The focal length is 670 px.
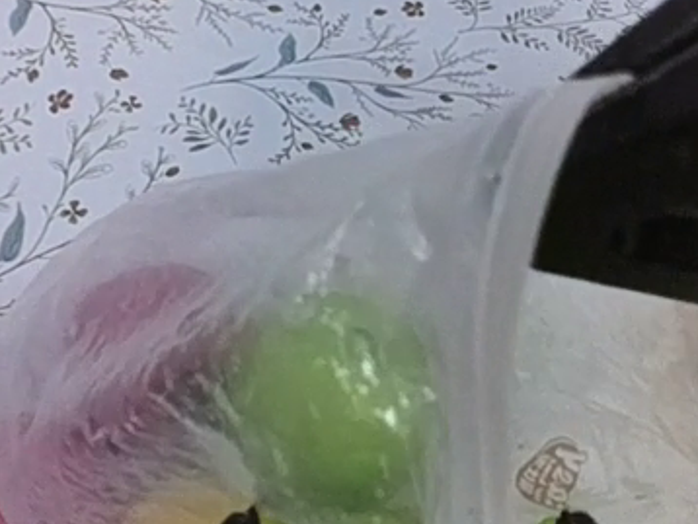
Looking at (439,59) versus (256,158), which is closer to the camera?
(256,158)

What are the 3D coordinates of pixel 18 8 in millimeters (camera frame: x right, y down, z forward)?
(-230, -167, 395)

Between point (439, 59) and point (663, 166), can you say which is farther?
point (439, 59)

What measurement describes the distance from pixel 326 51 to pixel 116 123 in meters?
0.136

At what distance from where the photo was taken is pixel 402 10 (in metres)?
0.420

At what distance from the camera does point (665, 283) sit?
0.069 m

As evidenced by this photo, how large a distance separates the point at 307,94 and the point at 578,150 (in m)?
0.335

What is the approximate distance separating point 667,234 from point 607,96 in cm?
2.1

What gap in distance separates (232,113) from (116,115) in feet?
0.226

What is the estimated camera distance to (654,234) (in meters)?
0.069

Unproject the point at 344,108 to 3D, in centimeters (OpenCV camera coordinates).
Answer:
(-0.3, -8.9, 37.8)

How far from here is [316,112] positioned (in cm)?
37.5

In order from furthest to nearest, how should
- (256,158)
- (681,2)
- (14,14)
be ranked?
(14,14), (256,158), (681,2)

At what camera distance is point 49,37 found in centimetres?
38.5

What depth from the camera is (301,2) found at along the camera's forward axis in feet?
1.362

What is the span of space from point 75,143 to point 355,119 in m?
0.162

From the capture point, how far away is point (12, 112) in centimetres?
35.7

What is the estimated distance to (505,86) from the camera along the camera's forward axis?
1.306 feet

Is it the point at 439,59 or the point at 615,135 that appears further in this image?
the point at 439,59

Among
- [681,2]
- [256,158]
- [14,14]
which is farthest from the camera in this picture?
[14,14]

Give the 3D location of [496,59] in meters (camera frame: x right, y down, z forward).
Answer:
(0.095, -0.131, 0.408)

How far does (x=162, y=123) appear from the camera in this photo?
0.362 metres

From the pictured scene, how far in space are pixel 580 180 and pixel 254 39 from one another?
369 mm
